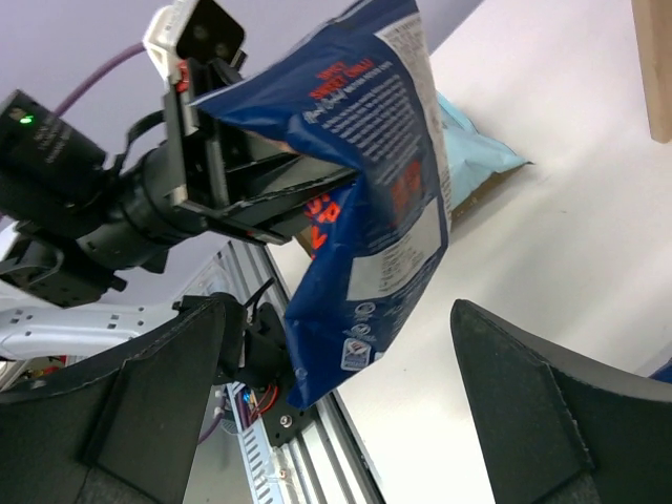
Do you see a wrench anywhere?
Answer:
Nope.
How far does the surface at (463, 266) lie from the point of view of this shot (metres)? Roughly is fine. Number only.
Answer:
0.43
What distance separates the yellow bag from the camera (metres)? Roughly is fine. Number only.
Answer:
Not in frame.
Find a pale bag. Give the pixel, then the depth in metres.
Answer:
(473, 142), 0.42 m
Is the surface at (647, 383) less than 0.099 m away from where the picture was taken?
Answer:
Yep.
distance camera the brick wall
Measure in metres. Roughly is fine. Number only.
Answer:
Not in the image.
